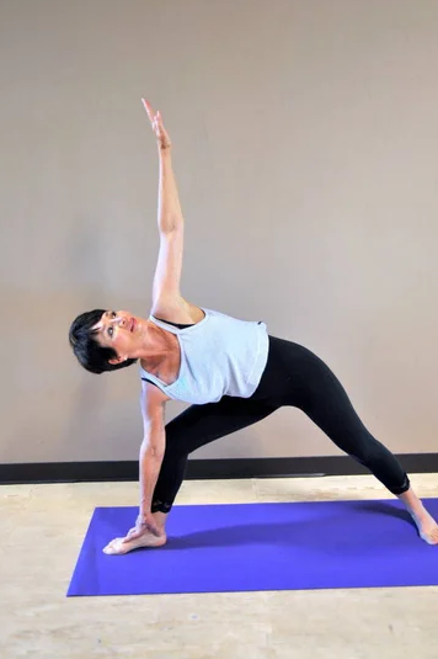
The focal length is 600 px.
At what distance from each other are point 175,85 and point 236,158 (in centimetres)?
42

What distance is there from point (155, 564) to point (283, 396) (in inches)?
30.2

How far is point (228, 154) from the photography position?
2.78 meters

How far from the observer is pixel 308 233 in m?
2.84

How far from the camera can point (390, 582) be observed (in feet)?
6.63

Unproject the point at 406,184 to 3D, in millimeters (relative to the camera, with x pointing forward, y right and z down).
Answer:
(2820, 874, -675)

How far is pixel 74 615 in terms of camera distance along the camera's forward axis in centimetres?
190

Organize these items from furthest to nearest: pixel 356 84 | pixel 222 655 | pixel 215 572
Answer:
pixel 356 84, pixel 215 572, pixel 222 655

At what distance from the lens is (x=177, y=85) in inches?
108

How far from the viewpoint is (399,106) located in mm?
2779

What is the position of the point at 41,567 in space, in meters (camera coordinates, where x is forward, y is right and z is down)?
(2.19, -0.65, 0.86)

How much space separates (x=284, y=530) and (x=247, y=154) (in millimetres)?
1653

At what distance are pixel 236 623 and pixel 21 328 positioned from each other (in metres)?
1.70

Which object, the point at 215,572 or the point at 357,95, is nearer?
the point at 215,572

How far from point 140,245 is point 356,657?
190 cm

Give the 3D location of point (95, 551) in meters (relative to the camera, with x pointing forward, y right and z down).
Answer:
(2.29, -0.47, 0.84)

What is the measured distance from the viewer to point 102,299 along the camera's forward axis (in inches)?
112

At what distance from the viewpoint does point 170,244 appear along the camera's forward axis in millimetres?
2127

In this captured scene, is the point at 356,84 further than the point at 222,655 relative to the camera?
Yes

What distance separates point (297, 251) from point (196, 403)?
3.36ft

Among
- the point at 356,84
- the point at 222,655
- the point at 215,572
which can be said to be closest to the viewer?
the point at 222,655

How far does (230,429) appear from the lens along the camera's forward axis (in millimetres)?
2282

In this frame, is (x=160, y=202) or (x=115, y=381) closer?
(x=160, y=202)
